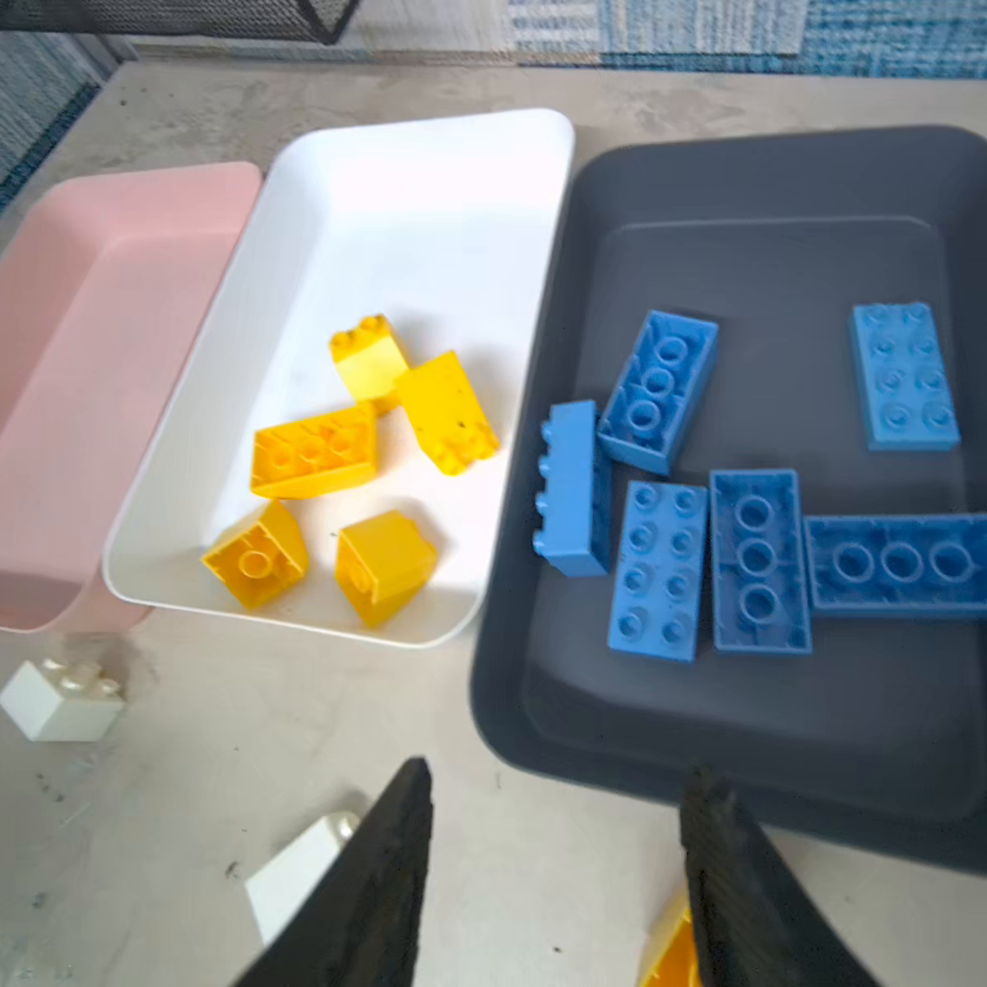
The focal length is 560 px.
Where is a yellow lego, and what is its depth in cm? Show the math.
Location: (257, 557)
Edge pixels: (237, 523), (283, 589)
Apparent span = √((283 - 237)² + (589 - 523)²) = 80 px
Actual span ≈ 3.5 cm
Distance = focal length × actual span / apparent span = 560 × 3.5 / 80 = 24.5 cm
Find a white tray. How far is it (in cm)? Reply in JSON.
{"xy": [405, 217], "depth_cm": 35.1}
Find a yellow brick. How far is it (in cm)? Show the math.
Location: (383, 549)
Edge pixels: (343, 592), (418, 531)
Apparent span = √((418 - 343)² + (592 - 531)²) = 97 px
Actual span ≈ 4.4 cm
Distance = focal length × actual span / apparent span = 560 × 4.4 / 97 = 25.4 cm
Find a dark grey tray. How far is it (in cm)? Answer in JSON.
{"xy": [905, 742], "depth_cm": 19.6}
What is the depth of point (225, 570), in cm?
25.6
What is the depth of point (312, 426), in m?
0.28
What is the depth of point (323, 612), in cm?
25.9
